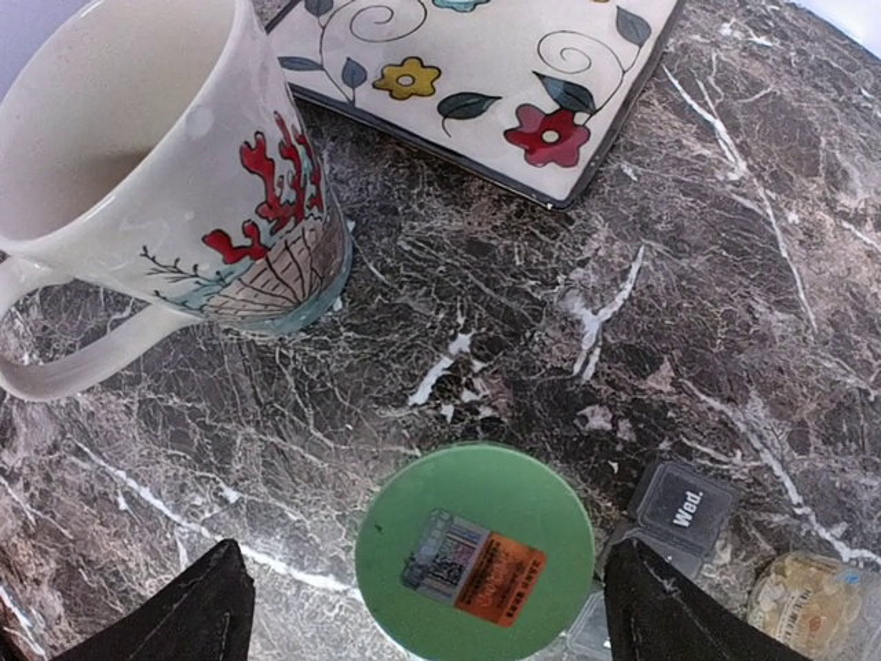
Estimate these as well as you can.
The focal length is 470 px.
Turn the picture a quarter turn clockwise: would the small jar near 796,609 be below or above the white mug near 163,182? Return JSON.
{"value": "below"}
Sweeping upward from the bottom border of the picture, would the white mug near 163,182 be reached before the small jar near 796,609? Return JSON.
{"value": "no"}
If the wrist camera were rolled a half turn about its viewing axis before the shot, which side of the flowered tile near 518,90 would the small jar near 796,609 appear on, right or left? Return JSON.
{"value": "left"}
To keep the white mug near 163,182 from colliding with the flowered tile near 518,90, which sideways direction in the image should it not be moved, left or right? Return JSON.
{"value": "right"}
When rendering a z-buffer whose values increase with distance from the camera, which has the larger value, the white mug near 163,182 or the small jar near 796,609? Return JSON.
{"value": "the small jar"}
